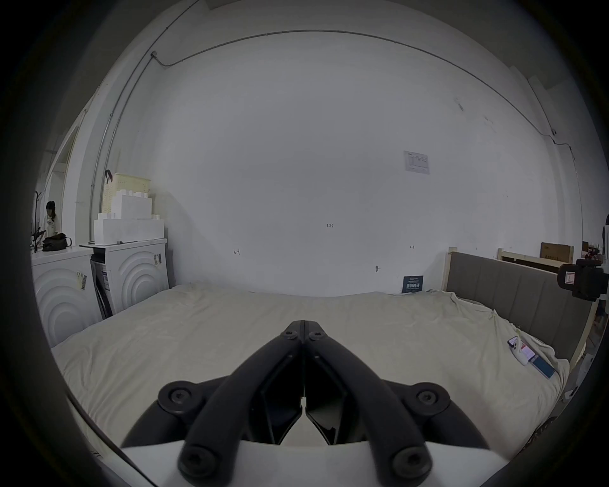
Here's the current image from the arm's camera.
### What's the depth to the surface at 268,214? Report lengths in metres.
1.187 m

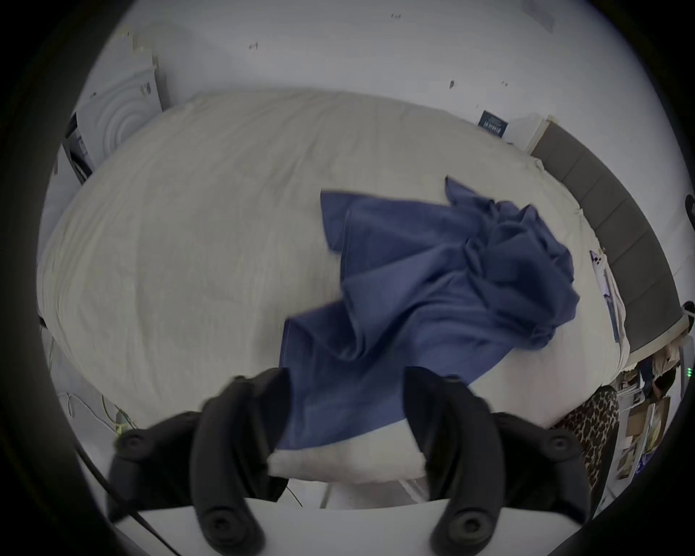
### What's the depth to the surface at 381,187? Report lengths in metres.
0.273 m

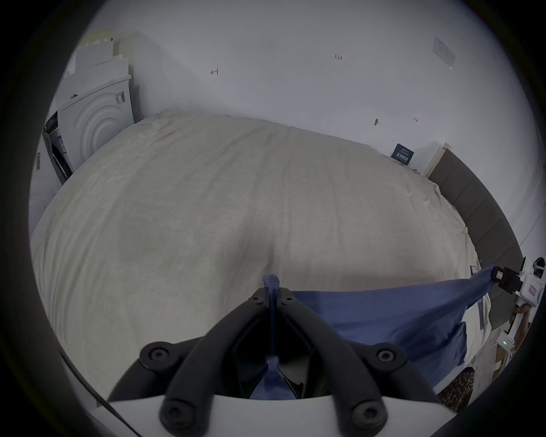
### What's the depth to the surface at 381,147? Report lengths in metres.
0.842 m

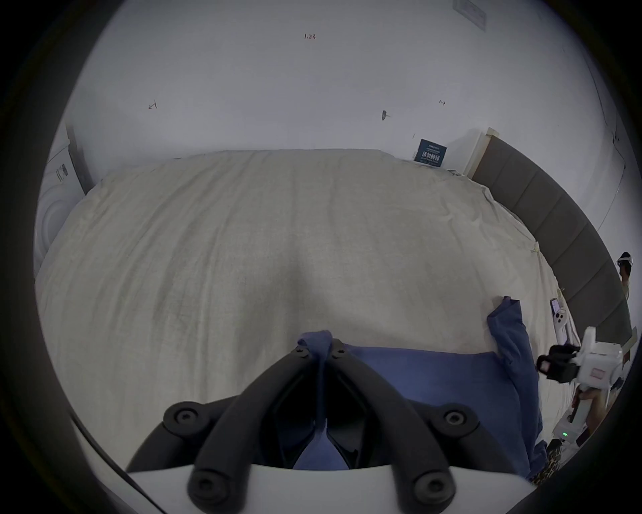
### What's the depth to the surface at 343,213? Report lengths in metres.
0.383 m

